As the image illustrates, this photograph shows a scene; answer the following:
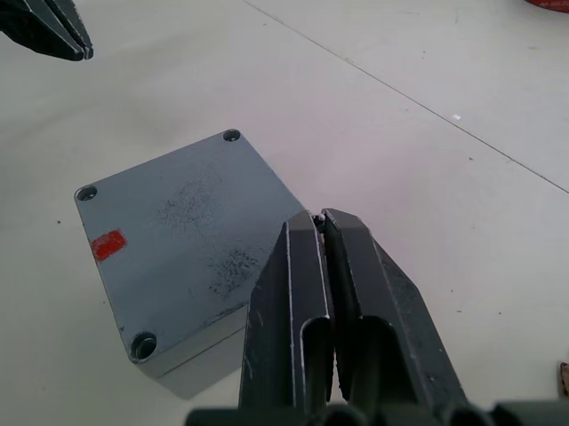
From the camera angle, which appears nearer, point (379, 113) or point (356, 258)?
point (356, 258)

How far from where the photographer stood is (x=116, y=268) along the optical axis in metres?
0.110

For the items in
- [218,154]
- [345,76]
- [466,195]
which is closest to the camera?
[218,154]

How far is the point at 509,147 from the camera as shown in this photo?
23.0cm

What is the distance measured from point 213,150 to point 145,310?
0.231ft

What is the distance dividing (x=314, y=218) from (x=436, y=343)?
2.20 inches

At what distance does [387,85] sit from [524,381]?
22.1 cm

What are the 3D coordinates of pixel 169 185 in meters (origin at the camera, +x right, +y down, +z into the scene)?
(-0.044, -0.010, 0.131)

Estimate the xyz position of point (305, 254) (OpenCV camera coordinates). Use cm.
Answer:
(0.4, 1.0, 8.0)

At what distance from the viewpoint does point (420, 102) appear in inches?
10.38

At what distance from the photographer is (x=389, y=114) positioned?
254 mm

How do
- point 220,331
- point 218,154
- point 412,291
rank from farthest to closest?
point 218,154 > point 220,331 > point 412,291

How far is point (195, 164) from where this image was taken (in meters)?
0.139

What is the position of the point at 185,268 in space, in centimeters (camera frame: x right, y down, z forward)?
(-3.1, 1.8, 10.8)

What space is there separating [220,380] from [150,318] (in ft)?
0.165

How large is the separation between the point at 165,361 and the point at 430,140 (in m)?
0.211

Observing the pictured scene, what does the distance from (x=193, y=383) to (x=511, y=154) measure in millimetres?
230

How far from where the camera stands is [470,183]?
8.23 inches

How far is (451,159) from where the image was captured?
22.3 cm

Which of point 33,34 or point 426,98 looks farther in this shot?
point 426,98

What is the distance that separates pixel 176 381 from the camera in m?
0.125

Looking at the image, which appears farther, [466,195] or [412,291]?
[466,195]

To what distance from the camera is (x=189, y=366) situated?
0.402ft
